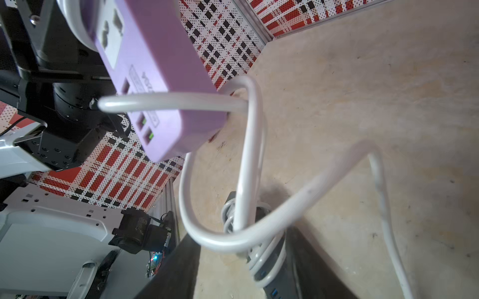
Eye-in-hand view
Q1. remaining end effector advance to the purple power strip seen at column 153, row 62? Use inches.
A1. 0.9 in.

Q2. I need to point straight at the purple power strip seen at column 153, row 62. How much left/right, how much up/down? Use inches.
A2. Left: 1.6 in and up: 3.4 in.

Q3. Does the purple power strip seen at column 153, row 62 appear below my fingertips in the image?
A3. No.

